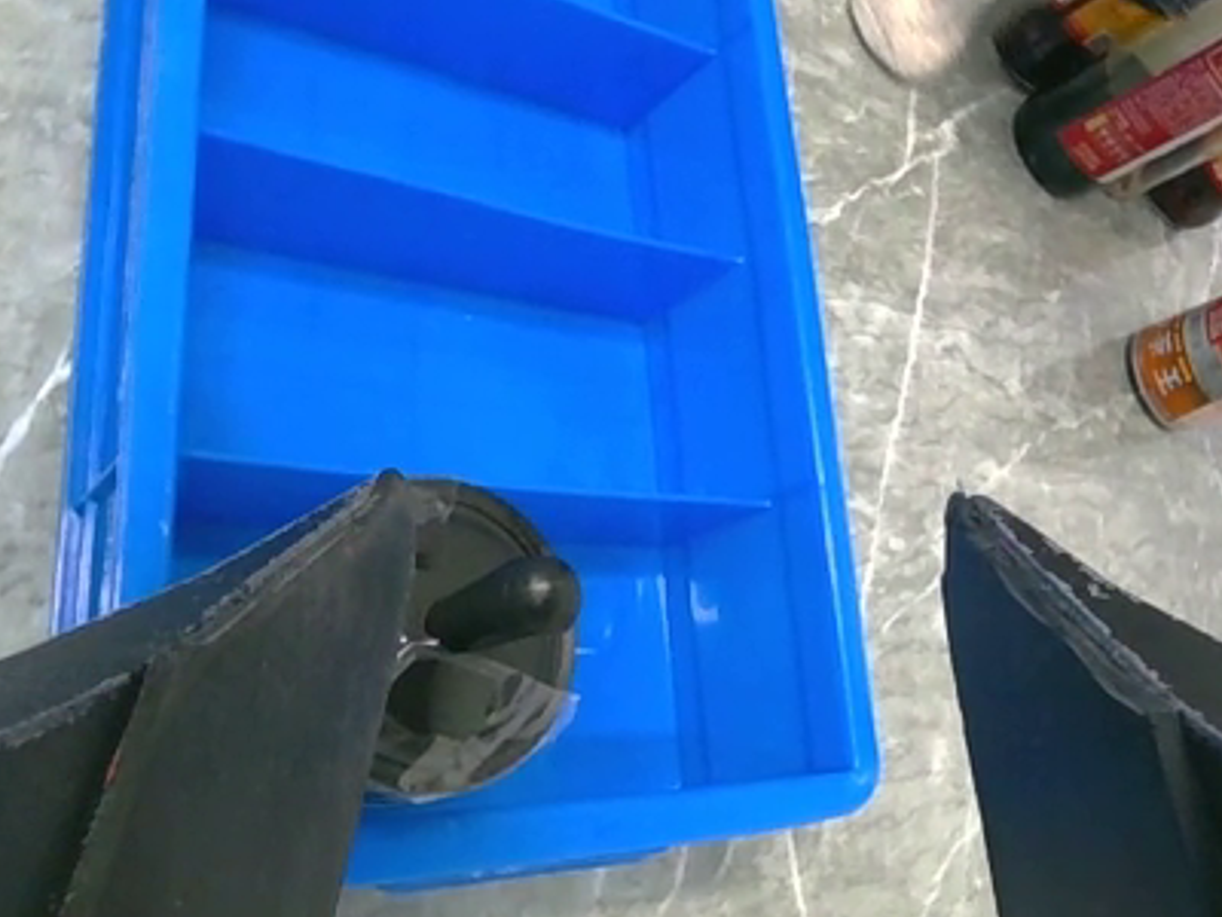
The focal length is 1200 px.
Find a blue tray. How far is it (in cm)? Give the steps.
Pixel: (789, 392)
Endpoints: (79, 289), (803, 192)
Apparent size = √((803 − 79)² + (289 − 192)²) = 730 px
True size ≈ 21.5 cm
Depth = focal length × true size / apparent size = 1200 × 21.5 / 730 = 35.3 cm
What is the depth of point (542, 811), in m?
0.267
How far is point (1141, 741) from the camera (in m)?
0.080
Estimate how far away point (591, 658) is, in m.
0.378
